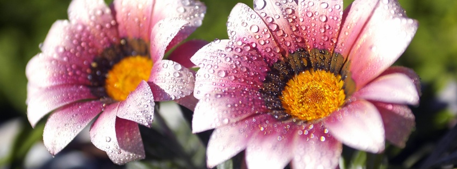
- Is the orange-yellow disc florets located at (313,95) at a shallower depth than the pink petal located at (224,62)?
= no
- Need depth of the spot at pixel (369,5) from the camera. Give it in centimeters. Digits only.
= 20.8
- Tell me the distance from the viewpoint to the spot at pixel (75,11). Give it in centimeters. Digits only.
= 26.0
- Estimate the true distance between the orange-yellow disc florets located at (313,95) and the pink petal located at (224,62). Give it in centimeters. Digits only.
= 4.5
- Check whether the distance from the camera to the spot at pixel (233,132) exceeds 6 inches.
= yes
